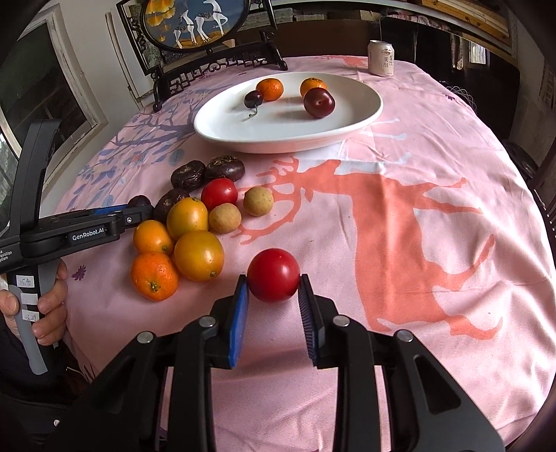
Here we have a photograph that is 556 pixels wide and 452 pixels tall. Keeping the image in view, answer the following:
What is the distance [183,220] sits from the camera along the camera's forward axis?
153 mm

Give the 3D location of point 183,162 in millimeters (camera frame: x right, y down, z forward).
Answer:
(-122, -86, 257)

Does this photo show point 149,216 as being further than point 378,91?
No

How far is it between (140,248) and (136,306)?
50 mm

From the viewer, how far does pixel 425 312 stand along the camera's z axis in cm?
10.7

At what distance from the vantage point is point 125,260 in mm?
177

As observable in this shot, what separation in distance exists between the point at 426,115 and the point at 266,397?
0.384 m

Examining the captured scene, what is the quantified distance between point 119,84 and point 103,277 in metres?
1.551

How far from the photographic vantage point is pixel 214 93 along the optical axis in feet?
1.330

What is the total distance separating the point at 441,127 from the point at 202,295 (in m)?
0.355

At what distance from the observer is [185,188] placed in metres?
0.204

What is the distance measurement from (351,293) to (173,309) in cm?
12.8

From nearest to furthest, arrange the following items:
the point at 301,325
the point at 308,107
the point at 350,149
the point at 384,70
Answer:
the point at 301,325 < the point at 350,149 < the point at 308,107 < the point at 384,70

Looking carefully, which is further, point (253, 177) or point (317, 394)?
point (253, 177)

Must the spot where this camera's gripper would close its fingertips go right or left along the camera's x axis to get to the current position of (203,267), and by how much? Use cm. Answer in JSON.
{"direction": "left", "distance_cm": 4.8}

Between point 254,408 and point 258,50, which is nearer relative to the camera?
point 254,408

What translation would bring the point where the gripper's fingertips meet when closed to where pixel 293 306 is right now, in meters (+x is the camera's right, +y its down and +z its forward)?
(0.010, 0.014, 0.001)

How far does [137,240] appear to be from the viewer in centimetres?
15.2

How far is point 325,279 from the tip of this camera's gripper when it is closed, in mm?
34

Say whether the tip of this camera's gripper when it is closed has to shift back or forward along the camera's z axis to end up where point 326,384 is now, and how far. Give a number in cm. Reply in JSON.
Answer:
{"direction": "back", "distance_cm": 3.7}

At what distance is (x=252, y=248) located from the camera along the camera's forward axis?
0.532ft

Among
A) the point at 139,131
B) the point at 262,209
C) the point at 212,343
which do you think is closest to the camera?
the point at 212,343

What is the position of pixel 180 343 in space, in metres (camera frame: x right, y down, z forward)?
(-0.033, 0.041, 0.061)

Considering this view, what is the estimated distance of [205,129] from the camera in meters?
0.241

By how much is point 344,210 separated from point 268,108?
8.62 inches

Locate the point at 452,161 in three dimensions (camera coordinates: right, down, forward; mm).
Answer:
(203, -74, 172)

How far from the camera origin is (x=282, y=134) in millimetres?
240
